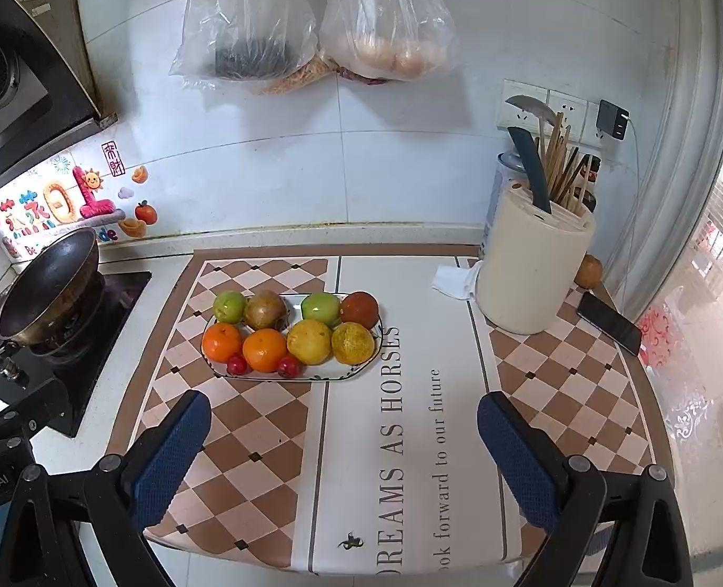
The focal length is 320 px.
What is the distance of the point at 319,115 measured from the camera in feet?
1.551

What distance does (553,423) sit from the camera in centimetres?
37.5

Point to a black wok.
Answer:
(51, 285)

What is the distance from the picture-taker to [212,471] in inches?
13.53

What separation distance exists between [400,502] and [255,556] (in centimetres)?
18.5

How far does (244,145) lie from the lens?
1.657ft

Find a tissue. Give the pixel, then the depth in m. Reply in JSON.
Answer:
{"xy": [456, 280], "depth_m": 0.563}

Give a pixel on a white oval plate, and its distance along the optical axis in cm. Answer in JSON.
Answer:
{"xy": [340, 376], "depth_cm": 43.7}

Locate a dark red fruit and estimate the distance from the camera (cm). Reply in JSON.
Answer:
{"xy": [360, 309], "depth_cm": 45.0}

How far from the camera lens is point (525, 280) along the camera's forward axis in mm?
419

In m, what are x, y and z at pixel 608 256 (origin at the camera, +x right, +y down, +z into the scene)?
(0.618, -0.095, 0.635)

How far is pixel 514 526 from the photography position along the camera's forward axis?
285 mm

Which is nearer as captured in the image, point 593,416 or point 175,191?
point 593,416

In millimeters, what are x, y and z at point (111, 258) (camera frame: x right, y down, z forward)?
(-646, -96, 660)

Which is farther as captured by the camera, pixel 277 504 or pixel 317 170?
pixel 317 170

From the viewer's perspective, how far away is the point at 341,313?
0.455 metres

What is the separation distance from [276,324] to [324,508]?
27.2 cm

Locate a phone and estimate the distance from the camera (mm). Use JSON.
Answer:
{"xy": [609, 322], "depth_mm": 481}

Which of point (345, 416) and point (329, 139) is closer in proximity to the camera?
point (345, 416)

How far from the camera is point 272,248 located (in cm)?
65.3

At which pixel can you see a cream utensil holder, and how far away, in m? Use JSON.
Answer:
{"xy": [530, 264], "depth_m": 0.402}

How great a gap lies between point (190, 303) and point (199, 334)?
3.34 inches

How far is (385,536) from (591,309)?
1.713 feet
